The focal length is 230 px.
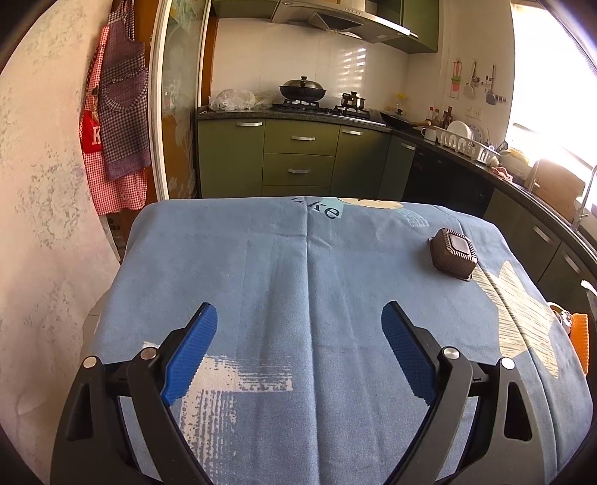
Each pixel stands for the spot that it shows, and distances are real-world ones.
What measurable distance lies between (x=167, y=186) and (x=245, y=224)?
0.71m

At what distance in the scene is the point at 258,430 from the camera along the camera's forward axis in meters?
0.11

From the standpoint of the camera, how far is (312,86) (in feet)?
4.10

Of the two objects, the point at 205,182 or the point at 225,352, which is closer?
the point at 225,352

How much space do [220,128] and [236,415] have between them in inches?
53.36

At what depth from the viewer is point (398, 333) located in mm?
89

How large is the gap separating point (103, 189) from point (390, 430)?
99.6 cm

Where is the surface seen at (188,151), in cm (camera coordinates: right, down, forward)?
(-58.1, -51.2, 107.7)

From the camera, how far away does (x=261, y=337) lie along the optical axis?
0.16 m

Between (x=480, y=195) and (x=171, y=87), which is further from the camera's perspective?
(x=480, y=195)

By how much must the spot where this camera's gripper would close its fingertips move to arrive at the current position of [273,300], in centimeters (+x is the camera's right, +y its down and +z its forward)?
(-1.9, 1.2, 6.1)

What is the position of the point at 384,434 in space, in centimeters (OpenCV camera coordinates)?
(5.8, 12.4, 10.4)

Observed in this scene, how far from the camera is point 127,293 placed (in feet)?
0.56

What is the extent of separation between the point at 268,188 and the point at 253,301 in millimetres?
1322

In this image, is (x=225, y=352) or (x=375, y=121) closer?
(x=225, y=352)

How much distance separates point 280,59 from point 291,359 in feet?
6.31

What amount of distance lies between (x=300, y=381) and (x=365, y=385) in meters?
0.05

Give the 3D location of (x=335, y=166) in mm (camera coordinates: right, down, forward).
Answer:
(263, -520, 1436)

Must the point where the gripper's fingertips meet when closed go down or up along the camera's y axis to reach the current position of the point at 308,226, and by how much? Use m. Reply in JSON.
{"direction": "up", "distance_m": 0.058}

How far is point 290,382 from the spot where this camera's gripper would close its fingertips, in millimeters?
58

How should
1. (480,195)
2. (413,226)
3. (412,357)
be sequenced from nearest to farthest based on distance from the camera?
(412,357), (413,226), (480,195)

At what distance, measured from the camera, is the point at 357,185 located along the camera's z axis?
154.9cm

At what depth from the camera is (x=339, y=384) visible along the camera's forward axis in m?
0.14

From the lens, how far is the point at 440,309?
0.645 ft

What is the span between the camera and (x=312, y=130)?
1.27m

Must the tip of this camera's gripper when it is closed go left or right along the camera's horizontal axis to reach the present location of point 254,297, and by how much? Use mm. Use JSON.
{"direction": "left", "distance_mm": 35}

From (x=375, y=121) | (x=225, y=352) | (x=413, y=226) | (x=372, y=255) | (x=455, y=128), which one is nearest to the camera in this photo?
(x=225, y=352)
